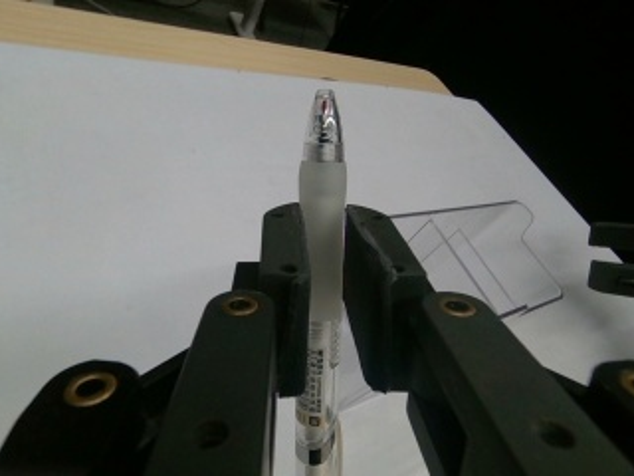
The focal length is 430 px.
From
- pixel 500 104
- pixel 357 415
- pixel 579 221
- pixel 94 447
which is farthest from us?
pixel 500 104

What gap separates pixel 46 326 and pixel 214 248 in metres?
0.11

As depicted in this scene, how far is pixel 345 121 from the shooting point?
445 mm

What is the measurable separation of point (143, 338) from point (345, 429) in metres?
0.12

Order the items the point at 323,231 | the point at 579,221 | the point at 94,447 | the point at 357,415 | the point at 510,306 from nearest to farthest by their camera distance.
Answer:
the point at 94,447, the point at 323,231, the point at 357,415, the point at 510,306, the point at 579,221

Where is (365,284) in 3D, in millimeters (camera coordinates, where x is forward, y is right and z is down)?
(92, 10, 10)

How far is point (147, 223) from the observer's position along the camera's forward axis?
266 mm

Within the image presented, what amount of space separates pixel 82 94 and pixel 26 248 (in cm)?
14.1

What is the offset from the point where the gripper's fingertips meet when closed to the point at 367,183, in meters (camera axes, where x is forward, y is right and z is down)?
(0.284, 0.042, -0.052)

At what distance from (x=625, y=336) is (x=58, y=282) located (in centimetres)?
49.7

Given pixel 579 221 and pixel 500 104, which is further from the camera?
pixel 500 104

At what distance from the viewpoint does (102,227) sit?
0.819 ft

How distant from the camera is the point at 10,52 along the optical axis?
29.9 cm

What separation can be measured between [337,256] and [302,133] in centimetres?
30.8

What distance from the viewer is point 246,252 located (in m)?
0.29

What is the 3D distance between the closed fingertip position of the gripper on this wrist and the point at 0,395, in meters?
0.17

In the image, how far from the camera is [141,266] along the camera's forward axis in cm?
24.7

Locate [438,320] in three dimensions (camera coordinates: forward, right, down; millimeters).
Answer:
(71, 20, 13)

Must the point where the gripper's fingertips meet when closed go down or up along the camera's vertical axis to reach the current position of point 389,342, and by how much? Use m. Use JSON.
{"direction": "down", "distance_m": 0.018}

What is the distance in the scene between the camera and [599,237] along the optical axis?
424 millimetres

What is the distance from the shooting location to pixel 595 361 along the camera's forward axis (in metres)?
0.39

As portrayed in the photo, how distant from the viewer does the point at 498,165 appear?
54.5cm

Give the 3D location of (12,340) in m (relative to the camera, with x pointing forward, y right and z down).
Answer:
(0.194, -0.144, 0.048)

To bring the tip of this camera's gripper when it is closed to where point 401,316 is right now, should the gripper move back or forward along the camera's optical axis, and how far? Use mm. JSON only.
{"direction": "back", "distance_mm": 30}

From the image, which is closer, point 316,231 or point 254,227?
point 316,231

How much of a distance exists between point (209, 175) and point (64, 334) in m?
0.15

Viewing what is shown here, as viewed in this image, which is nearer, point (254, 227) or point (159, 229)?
point (159, 229)
